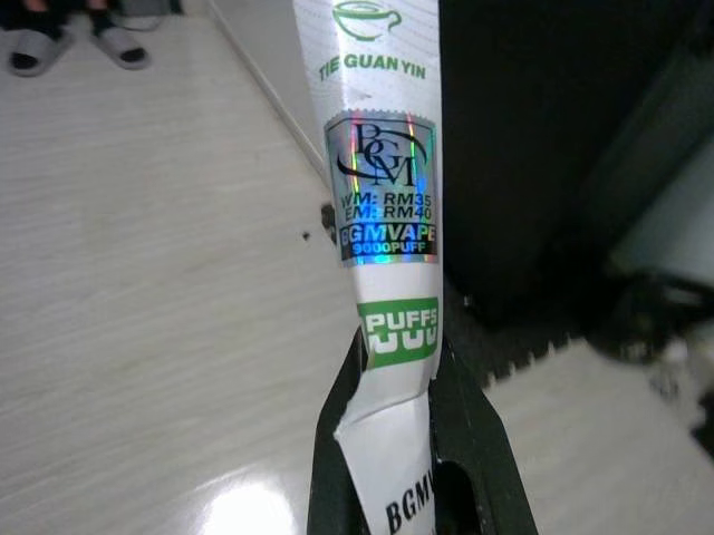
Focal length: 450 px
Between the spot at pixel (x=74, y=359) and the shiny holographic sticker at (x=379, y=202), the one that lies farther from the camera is the spot at pixel (x=74, y=359).
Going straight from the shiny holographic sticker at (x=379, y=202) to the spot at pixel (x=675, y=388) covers 111.7 cm.
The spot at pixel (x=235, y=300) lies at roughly 97.1 cm from the camera.
